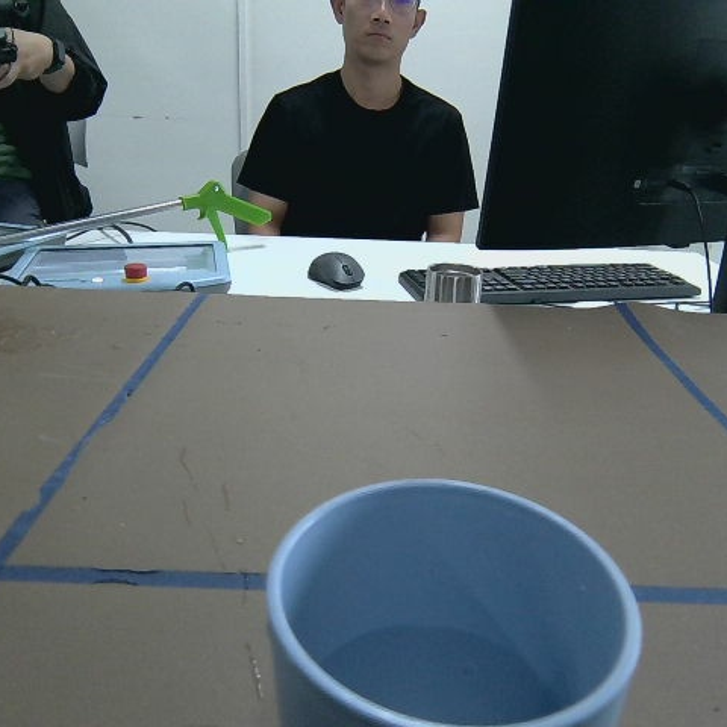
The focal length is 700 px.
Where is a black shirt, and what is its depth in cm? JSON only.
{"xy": [367, 144], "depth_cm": 151.1}
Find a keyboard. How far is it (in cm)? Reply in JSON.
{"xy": [552, 282], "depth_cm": 105.8}
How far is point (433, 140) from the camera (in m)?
1.522
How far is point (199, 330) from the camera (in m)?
0.580
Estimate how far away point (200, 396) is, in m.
0.467
